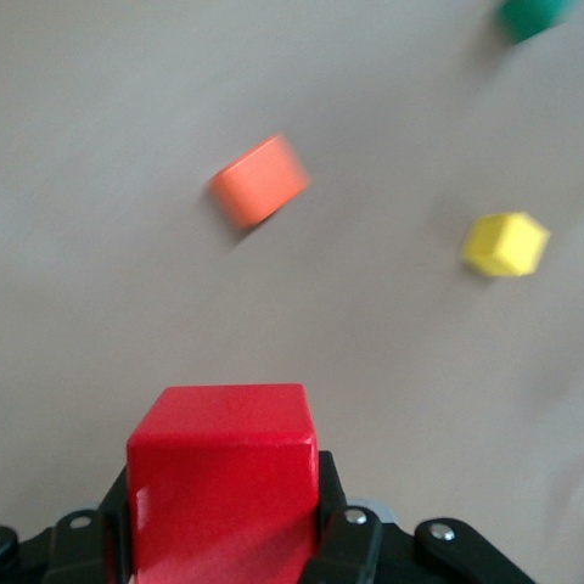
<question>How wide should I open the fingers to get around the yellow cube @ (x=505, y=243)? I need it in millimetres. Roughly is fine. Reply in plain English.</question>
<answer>80 millimetres, roughly.</answer>
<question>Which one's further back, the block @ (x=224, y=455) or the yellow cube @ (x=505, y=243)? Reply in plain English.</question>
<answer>The yellow cube is more distant.</answer>
